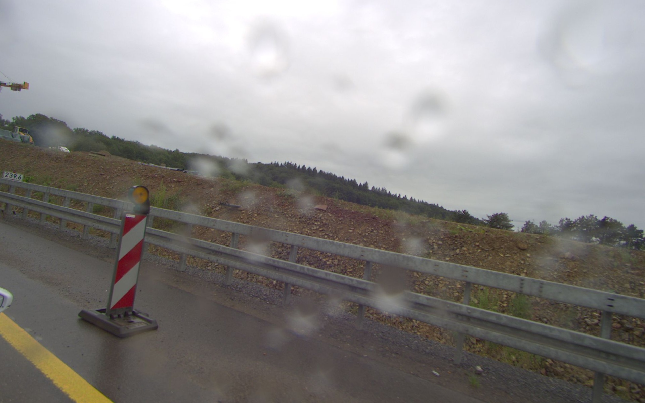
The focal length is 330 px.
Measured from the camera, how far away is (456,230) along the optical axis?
11412 mm

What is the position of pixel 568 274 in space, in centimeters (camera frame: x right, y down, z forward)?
(647, 162, 875)

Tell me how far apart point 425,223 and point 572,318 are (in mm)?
5572

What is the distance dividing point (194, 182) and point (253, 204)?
585cm

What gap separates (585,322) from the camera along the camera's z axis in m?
6.89

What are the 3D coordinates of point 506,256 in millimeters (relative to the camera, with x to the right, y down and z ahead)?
(5409, 1322, 9846)

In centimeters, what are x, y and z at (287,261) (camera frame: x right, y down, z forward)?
(-124, 165, 1127)

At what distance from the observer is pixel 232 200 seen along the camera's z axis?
628 inches

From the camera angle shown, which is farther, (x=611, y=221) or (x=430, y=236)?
(x=611, y=221)

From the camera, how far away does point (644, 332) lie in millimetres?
6200

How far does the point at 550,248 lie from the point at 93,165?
97.2 feet

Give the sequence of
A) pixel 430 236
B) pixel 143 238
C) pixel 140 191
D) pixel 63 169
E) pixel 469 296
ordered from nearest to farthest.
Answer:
pixel 143 238 → pixel 469 296 → pixel 430 236 → pixel 140 191 → pixel 63 169

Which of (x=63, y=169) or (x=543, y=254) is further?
(x=63, y=169)

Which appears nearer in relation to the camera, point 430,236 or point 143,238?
point 143,238

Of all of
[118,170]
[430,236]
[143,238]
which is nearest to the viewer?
[143,238]

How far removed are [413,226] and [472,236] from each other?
6.73ft

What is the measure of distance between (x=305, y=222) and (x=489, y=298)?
715 centimetres

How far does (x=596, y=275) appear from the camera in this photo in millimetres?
8562

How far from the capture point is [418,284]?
960cm

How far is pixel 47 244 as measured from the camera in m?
7.23

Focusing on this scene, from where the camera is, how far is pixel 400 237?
1165 centimetres

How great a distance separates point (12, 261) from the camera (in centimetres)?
837

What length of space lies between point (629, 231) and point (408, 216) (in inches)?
3435
